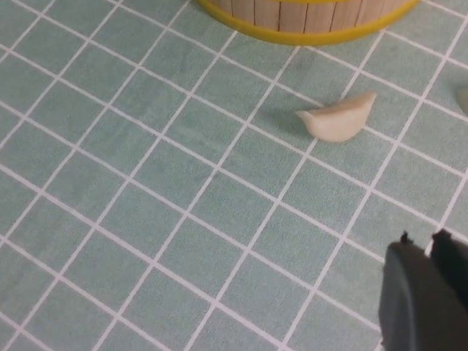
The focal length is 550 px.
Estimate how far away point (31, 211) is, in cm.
38.4
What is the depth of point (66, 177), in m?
0.392
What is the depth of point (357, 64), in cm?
40.7
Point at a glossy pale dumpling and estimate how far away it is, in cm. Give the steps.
Pixel: (336, 121)
Opposite edges: (336, 104), (346, 140)
Span in pixels = √((346 - 336)² + (140 - 104)²) = 37 px
Physical span ≈ 2.5 cm
Depth = focal length × physical span / span in pixels = 550 × 2.5 / 37 = 37.2 cm
